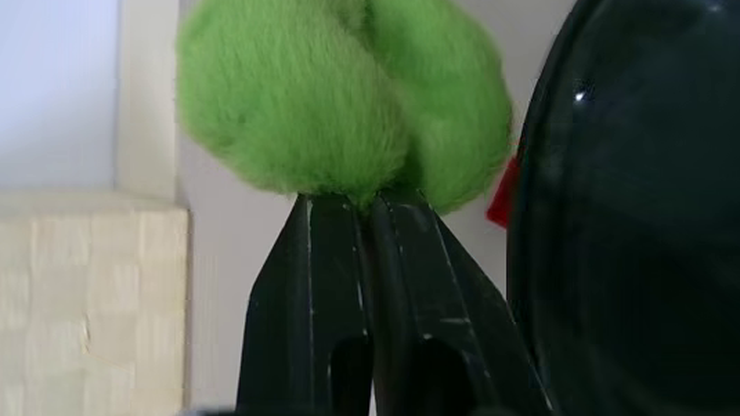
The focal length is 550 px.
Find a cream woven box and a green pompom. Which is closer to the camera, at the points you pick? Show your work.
Cream woven box: pixel (32, 307), depth ≈ 32.3 cm
Green pompom: pixel (336, 75), depth ≈ 8.9 cm
Depths: 8.9 < 32.3
Closer: green pompom
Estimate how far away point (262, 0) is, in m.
0.10
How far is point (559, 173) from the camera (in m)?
0.14
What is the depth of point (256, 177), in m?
0.09
